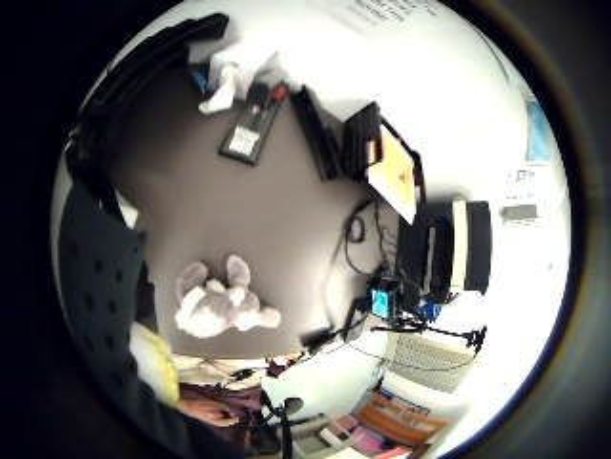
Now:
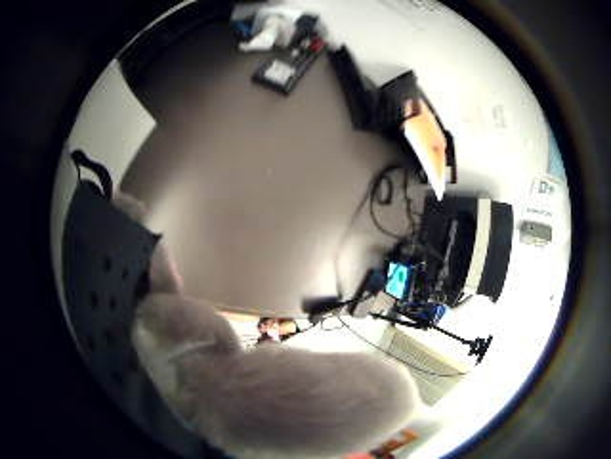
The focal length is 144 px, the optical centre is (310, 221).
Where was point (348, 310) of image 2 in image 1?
[342, 337]
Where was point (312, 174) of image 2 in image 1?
[293, 237]
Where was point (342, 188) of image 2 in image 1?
[320, 241]
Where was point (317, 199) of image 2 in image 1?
[301, 257]
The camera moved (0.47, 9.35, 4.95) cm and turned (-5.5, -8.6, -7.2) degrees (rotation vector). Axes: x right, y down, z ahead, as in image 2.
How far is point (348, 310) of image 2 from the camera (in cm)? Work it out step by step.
Match in image 1: (342, 337)
Lens distortion: too large to triangulate
Depth by eye ≈ 36.1 cm
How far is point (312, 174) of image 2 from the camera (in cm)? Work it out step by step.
Match in image 1: (293, 237)
Lens distortion: small
Without the rotation = (293, 237) rotated by (5.5, 8.6, 7.2) degrees = (314, 222)
Parallax in y = 222 − 174 = 48 px
Pixels from centre = 222 − 221 = 1 px
Depth = (focal length × move down − pixels from centre × move ahead) ÷ parallax = (144 × 9.35 − 1 × 4.95) ÷ 48 = (1346.4 − 4.95) ÷ 48 = 1341.45 ÷ 48 = 27.9 cm
